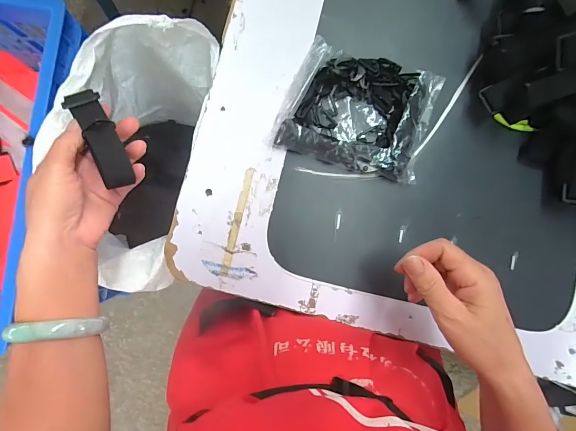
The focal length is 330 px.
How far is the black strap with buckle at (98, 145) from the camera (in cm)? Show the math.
Endpoints: (76, 93), (126, 186)
True span ~ 9.7 cm
Span in pixels = sqrt((126 - 76)**2 + (186 - 93)**2) = 106 px
Distance from the camera = focal length * true span / span in pixels = 330 * 9.7 / 106 = 30.2 cm
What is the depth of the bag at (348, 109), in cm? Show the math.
Endpoints: (287, 91), (425, 136)
True span ~ 17.4 cm
Span in pixels = sqrt((425 - 287)**2 + (136 - 91)**2) = 145 px
Distance from the camera = focal length * true span / span in pixels = 330 * 17.4 / 145 = 39.6 cm
